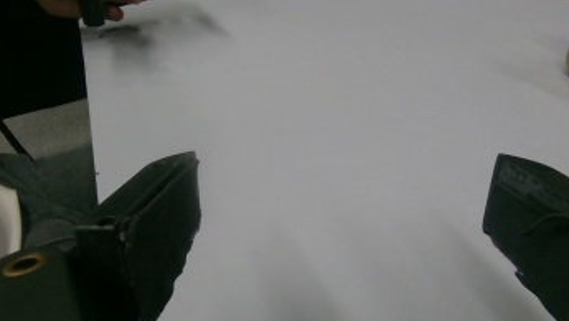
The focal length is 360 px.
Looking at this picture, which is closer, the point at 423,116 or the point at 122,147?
the point at 423,116

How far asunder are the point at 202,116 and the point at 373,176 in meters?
0.15

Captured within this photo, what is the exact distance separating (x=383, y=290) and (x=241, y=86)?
0.22 m

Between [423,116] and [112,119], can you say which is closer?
[423,116]

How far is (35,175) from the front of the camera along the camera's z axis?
334 millimetres

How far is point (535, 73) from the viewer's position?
0.898ft

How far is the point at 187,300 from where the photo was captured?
172 mm

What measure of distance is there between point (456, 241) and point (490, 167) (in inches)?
2.45

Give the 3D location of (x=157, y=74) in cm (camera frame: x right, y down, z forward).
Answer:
(-12.5, -8.5, 36.0)

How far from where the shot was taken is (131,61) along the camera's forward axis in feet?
1.30

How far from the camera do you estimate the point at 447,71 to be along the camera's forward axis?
293mm

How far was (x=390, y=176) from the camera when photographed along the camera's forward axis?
0.697ft

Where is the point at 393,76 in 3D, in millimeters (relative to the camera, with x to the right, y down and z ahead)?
(93, -72, 299)

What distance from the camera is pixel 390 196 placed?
20.1cm

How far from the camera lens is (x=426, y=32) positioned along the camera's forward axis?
35.7 cm

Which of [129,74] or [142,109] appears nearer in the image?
[142,109]

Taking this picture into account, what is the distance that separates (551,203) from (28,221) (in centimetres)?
32.5

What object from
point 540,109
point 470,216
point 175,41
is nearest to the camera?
point 470,216

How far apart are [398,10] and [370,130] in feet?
0.78

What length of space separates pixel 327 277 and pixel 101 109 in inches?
10.14

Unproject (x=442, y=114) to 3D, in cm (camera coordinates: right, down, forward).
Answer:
(11.4, -3.3, 25.1)

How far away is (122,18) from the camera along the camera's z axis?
0.52 metres

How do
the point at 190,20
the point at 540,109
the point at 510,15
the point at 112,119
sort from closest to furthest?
the point at 540,109 < the point at 112,119 < the point at 510,15 < the point at 190,20
